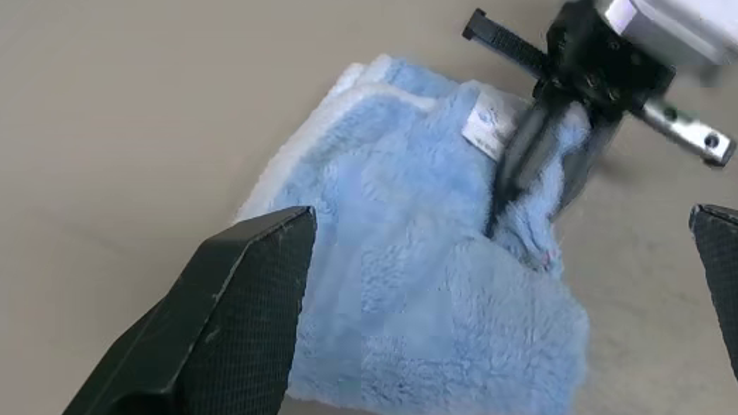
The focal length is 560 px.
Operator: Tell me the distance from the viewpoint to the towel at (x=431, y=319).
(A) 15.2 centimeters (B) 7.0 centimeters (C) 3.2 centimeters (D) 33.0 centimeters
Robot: A
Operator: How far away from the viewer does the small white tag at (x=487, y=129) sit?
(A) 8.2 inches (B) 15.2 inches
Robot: A
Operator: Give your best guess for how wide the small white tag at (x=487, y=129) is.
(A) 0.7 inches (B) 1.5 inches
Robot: A
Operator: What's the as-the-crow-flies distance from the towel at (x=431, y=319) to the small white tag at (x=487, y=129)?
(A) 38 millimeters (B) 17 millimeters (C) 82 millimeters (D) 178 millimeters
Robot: C
